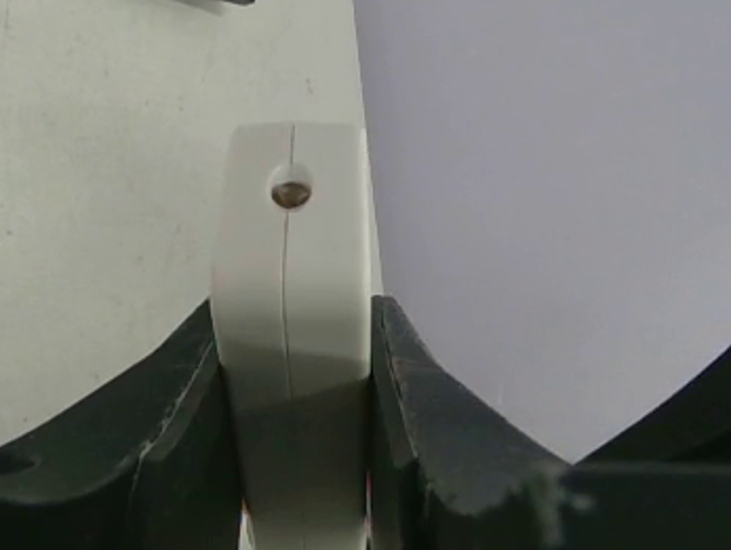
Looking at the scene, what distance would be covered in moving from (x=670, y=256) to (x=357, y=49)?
1.206 feet

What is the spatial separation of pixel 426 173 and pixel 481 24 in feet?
0.521

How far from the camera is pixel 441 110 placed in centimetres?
83.4

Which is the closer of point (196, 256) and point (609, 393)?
point (196, 256)

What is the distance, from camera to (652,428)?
0.744 ft

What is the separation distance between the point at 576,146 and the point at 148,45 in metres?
0.515

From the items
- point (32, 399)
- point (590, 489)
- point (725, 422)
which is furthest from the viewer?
point (32, 399)

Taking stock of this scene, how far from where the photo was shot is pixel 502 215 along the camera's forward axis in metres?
0.828

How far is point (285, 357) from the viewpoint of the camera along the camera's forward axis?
10.6 centimetres

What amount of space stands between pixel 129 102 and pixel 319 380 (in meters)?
0.298

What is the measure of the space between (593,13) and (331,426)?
759mm

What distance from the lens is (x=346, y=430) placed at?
11.8cm

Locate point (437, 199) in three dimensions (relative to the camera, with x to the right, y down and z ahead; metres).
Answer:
(0.072, -0.078, 0.843)

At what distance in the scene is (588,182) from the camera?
0.805m

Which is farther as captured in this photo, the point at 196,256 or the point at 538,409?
the point at 538,409

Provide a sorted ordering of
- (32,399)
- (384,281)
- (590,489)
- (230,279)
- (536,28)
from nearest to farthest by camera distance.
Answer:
(590,489) → (230,279) → (32,399) → (536,28) → (384,281)

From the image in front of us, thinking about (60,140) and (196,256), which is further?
(196,256)

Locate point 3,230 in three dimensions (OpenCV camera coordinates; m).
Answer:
(-0.126, -0.015, 0.283)

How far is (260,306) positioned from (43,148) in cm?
23.8

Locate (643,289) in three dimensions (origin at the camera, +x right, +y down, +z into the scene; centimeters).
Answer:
(26.4, 1.3, 80.1)

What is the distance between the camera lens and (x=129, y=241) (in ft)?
1.199

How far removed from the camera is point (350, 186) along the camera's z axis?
0.109 metres

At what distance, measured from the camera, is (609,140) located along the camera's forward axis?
79.6 centimetres
